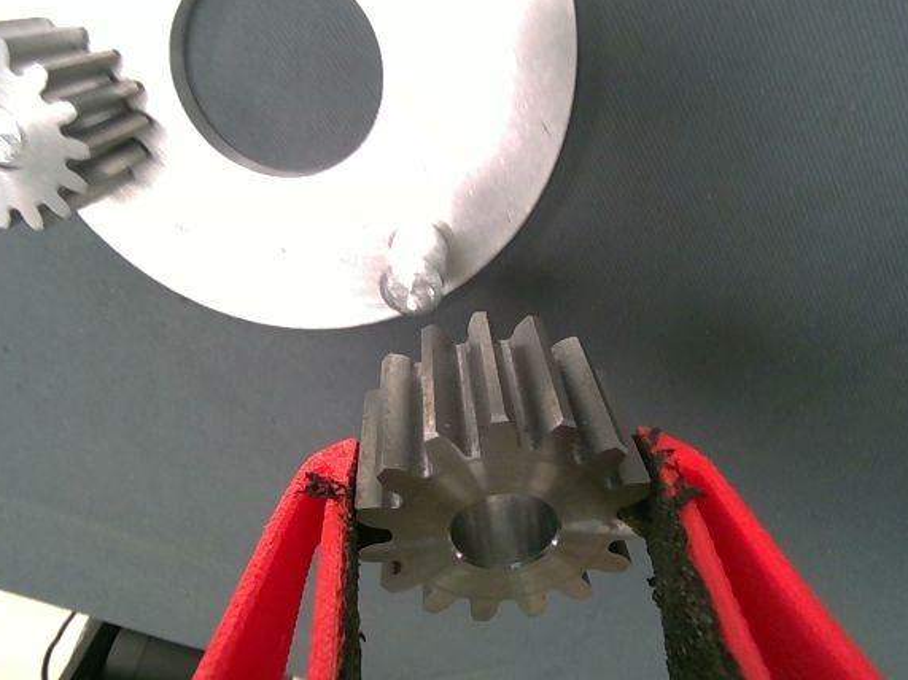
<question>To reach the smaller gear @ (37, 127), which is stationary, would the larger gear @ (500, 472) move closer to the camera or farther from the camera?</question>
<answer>farther</answer>
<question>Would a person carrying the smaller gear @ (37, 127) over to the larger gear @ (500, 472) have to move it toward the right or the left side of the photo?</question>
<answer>right</answer>
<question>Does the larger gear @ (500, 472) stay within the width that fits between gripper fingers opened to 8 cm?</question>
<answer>yes</answer>
